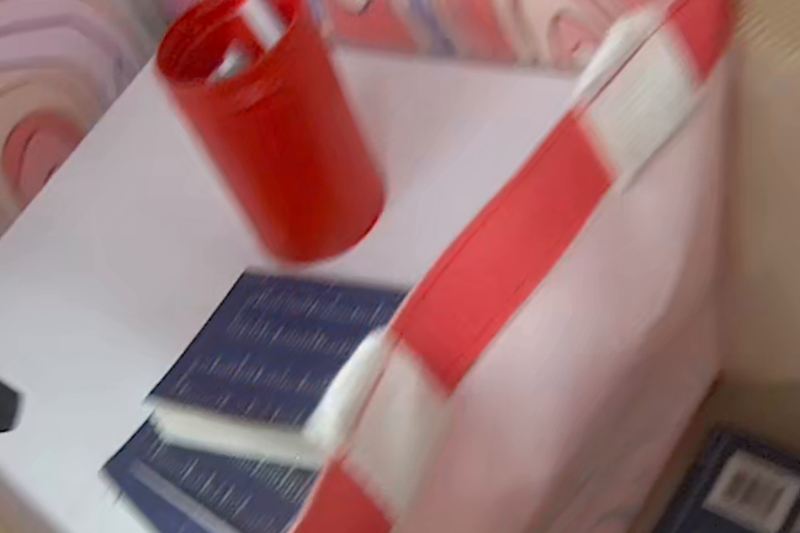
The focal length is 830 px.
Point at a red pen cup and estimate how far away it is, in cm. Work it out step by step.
Pixel: (285, 140)
Opposite edges: (208, 155), (342, 89)
Apparent span = √((342 - 208)² + (155 - 89)²) = 149 px
Actual span ≈ 9.6 cm
Depth = focal length × actual span / apparent span = 830 × 9.6 / 149 = 53.5 cm
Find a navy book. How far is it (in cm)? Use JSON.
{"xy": [220, 504], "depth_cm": 50.0}
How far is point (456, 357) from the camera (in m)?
0.26
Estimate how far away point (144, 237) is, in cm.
69.1
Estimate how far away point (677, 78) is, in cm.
27.2
